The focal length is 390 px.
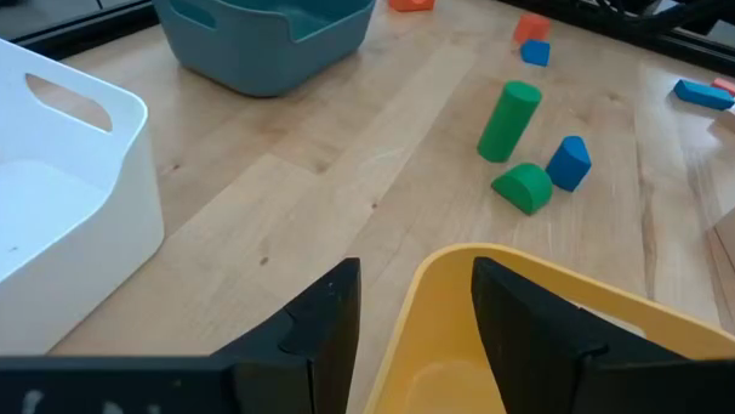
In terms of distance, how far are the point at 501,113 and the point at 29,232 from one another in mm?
310

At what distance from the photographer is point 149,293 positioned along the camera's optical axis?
202mm

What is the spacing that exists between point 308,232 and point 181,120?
0.474 ft

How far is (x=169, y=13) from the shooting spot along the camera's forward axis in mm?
309

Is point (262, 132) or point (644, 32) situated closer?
point (262, 132)

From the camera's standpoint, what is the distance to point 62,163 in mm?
240

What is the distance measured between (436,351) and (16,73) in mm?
253

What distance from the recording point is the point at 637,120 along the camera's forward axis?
41.7 centimetres

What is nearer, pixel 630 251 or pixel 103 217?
pixel 103 217

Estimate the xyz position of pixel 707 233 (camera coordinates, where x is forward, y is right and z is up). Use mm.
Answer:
(302, 271, -21)

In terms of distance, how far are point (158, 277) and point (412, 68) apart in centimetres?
32.4

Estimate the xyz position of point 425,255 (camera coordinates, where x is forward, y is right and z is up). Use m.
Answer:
(0.246, 0.036, -0.031)

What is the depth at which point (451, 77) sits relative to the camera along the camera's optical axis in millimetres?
422

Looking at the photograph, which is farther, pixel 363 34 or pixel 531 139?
pixel 363 34

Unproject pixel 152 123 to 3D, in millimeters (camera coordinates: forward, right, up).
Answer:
(295, -160, 62)

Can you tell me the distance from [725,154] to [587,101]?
146 mm

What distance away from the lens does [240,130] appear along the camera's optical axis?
30.5 centimetres

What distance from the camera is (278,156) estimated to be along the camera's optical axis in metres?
0.292

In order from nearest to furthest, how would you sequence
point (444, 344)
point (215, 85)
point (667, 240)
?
point (444, 344)
point (667, 240)
point (215, 85)

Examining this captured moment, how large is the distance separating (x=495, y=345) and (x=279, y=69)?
0.941 feet

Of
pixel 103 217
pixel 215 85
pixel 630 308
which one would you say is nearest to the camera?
pixel 630 308

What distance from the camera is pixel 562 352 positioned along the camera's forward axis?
0.061 meters

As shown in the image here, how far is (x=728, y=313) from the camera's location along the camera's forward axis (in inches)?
9.76
